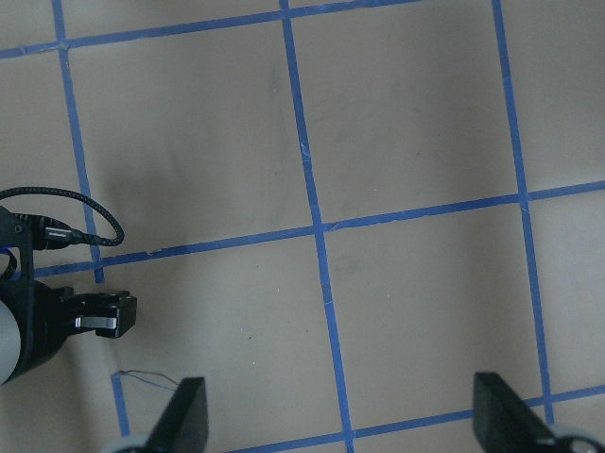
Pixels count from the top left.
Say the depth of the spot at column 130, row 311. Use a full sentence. The depth of the spot at column 130, row 311 is 413 mm.
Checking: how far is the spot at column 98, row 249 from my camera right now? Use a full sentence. The spot at column 98, row 249 appears at a camera distance of 482 mm.
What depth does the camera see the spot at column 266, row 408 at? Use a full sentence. The camera is separated from the spot at column 266, row 408 by 499 mm.
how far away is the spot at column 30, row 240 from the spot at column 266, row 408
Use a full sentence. The distance from the spot at column 266, row 408 to the spot at column 30, row 240 is 305 mm.
